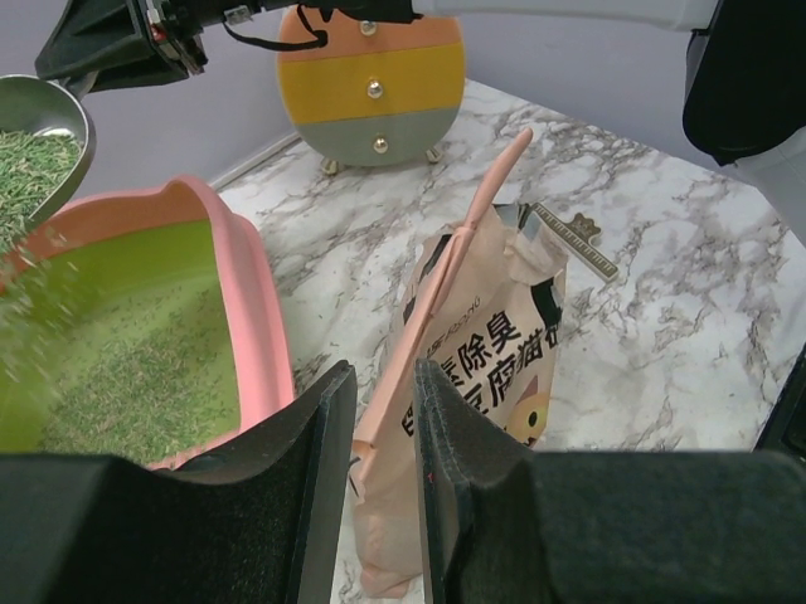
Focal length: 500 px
- In which direction, right or left, would the scoop at (x=40, y=107) travel across the frame if it were taken away from the middle? Return JSON.
- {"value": "left"}
- Taking the scoop at (x=40, y=107) as zero, is the gripper's sideways error toward the camera's left or right? Return JSON.
- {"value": "right"}
- If the beige pouch at (x=480, y=311) switched sides relative to the gripper, would it end up on the camera's right? Return JSON.
- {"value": "no"}
- When packing items in order from the camera's right side to its left side, would the gripper be packed after the beige pouch at (x=480, y=311)? Return JSON.
- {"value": "yes"}
